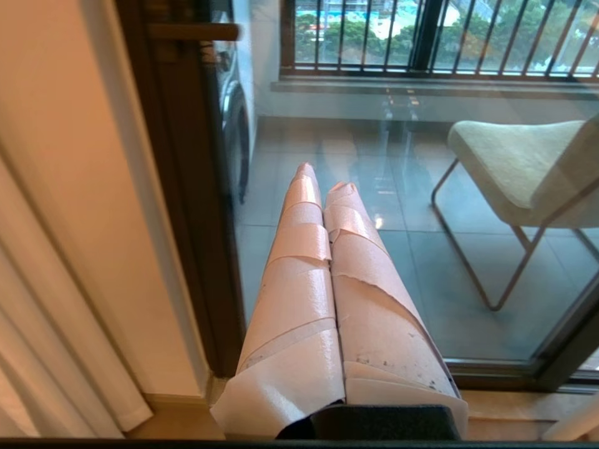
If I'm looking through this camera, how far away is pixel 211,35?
About 53.5 cm
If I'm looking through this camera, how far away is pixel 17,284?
About 65.7 cm
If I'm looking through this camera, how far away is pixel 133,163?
About 59.4 cm
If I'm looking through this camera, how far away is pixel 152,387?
About 101.1 cm
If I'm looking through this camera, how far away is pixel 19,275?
About 66.4 cm
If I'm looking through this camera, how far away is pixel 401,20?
About 59.2 cm
